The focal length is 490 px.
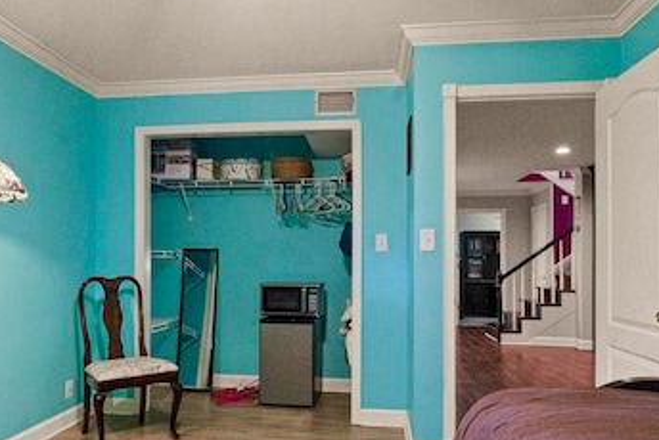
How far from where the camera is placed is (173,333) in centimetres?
420

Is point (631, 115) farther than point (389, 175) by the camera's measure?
No

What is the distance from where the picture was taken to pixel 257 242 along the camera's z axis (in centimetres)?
428

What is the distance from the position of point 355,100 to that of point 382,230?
0.91m

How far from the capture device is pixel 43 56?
2.92 metres

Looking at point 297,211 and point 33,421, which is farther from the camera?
point 297,211

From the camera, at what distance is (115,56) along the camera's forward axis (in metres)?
3.02

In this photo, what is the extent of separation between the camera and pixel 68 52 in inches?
117

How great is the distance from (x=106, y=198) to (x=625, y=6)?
3.33 m

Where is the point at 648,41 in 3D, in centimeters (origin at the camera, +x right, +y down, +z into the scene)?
(151, -84, 251)

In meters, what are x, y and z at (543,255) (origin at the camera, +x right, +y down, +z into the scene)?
(3.48, 0.62, 8.28)

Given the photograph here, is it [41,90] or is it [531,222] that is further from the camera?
[531,222]

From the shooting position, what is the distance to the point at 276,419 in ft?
10.8

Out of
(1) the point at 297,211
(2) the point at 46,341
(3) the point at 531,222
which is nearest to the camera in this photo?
(2) the point at 46,341

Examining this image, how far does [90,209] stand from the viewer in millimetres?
3437

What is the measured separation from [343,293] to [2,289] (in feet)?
8.35

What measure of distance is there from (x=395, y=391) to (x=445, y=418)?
64 cm

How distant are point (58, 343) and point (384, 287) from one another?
2.14 meters

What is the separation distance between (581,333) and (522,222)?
8.42ft

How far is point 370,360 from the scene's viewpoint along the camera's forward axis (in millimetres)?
3266

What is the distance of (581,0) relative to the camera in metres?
2.55

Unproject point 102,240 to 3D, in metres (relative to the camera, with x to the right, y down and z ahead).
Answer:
(-1.66, 0.16, 3.44)

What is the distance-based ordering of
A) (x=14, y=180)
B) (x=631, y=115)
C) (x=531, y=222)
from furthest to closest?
(x=531, y=222) → (x=631, y=115) → (x=14, y=180)
